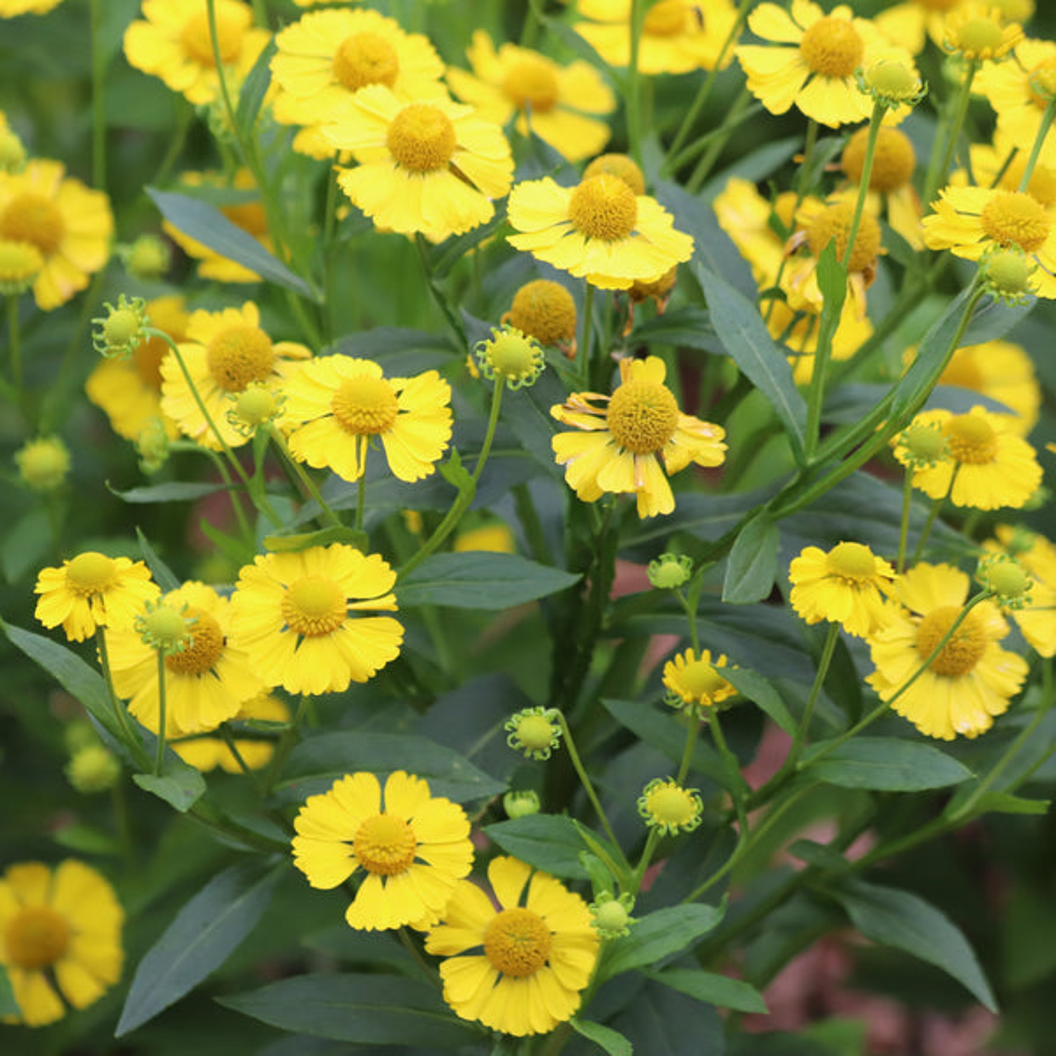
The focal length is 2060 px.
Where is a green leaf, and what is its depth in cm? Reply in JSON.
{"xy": [358, 1012], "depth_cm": 47.9}
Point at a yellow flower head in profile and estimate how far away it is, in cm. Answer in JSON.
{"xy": [421, 162], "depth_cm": 46.5}
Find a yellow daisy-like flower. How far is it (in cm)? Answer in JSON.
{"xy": [597, 231], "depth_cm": 45.2}
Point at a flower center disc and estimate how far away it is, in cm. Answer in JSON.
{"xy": [518, 942], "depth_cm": 44.3}
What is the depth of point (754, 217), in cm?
57.1
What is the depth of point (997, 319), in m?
0.465
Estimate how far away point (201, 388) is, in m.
0.487
